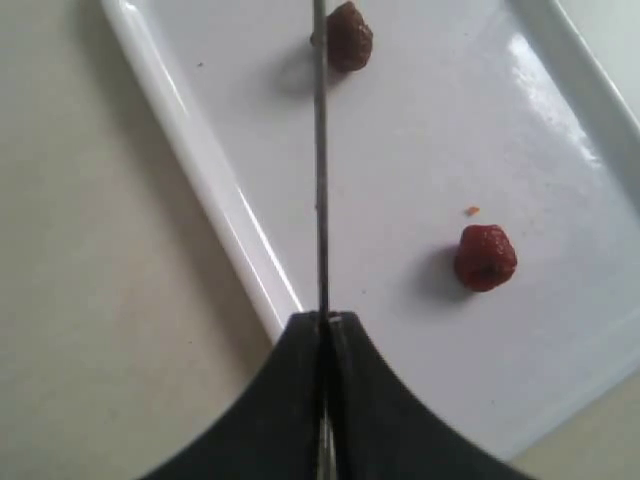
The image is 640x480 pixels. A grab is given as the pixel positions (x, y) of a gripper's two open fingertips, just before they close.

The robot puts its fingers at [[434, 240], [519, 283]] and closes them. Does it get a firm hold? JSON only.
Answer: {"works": true}

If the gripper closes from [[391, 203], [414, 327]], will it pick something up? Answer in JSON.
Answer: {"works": false, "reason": "misses"}

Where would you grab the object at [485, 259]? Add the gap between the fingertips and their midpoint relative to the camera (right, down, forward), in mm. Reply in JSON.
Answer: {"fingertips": [[431, 259], [526, 261]], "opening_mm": 41, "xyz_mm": [67, 18, 206]}

